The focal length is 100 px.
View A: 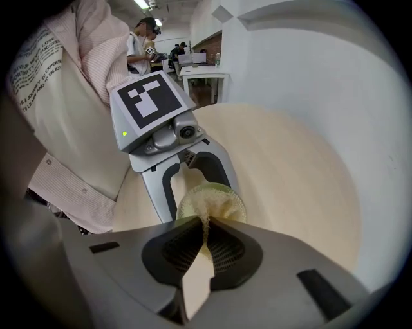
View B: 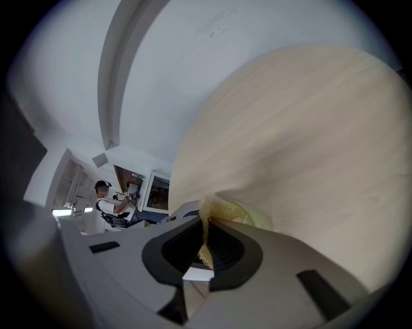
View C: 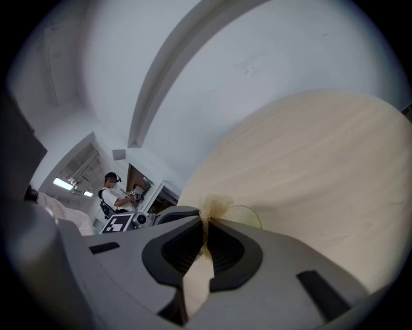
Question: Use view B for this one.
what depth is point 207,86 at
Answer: ~53.3 centimeters

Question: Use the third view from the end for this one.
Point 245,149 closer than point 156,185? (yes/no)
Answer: no

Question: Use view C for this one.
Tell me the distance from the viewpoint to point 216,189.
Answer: ~36.3 centimeters

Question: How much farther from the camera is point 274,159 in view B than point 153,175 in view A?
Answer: 7.1 centimeters

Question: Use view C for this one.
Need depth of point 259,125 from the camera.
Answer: ~44.7 centimeters

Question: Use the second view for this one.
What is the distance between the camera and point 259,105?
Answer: ~24.2 centimeters

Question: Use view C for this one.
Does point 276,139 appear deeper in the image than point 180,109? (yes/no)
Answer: no

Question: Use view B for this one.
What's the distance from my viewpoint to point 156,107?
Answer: ~65.1 centimeters

